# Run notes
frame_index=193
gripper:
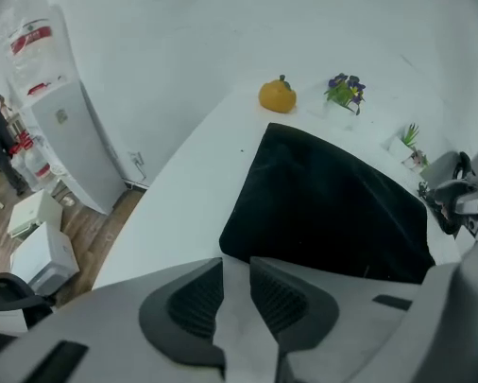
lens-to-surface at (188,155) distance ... 7.3 in
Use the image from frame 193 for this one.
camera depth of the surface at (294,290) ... 2.5 in
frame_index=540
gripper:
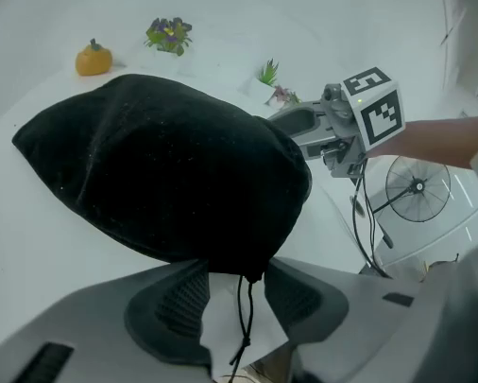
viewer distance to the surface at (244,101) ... 15.6 in
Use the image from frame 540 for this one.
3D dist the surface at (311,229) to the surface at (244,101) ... 15.7 in
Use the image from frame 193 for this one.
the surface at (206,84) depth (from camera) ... 15.4 in
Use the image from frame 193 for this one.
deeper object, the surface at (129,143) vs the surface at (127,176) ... The surface at (127,176)
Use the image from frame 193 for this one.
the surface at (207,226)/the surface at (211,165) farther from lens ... The surface at (211,165)
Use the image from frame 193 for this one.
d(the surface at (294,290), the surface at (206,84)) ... 21.0 in
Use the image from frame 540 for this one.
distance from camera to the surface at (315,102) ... 7.6 in
